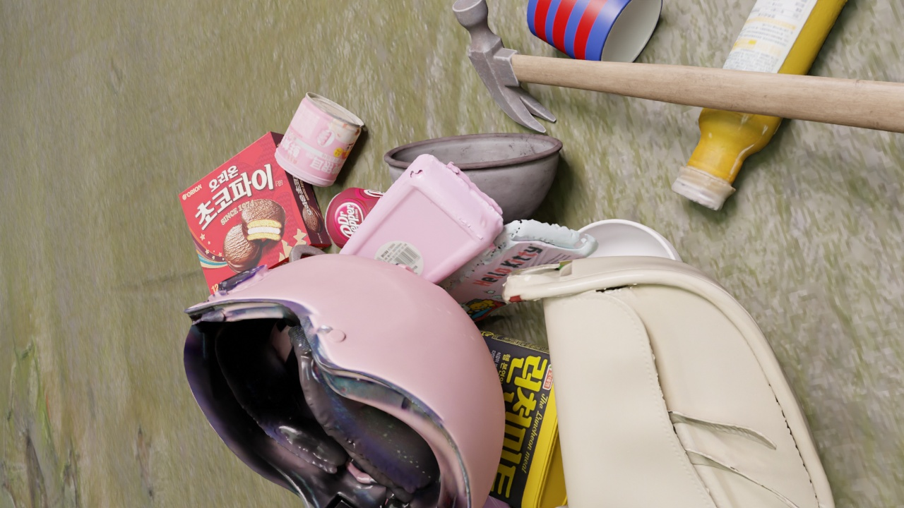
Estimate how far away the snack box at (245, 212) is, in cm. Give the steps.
Endpoints: (191, 235), (312, 187)
Real size ≈ 14.7 cm
Apparent size = √((312 - 191)² + (235 - 187)²) = 130 px
Focal length ≈ 650 px
Distance = focal length · real size / apparent size = 650 · 14.7 / 130 = 73.5 cm
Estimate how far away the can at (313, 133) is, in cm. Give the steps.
Endpoints: (337, 104), (298, 179)
Real size ≈ 8.7 cm
Apparent size = √((337 - 298)² + (179 - 104)²) = 85 px
Distance = focal length · real size / apparent size = 650 · 8.7 / 85 = 66.5 cm
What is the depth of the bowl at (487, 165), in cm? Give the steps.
Endpoints: (384, 157), (559, 157)
Real size ≈ 14.6 cm
Apparent size = 559 - 384 = 175 px
Distance = focal length · real size / apparent size = 650 · 14.6 / 175 = 54.2 cm
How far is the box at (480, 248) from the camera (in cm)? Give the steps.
Endpoints: (410, 165), (588, 256)
Real size ≈ 15.4 cm
Apparent size = √((588 - 410)² + (256 - 165)²) = 200 px
Distance = focal length · real size / apparent size = 650 · 15.4 / 200 = 50.0 cm
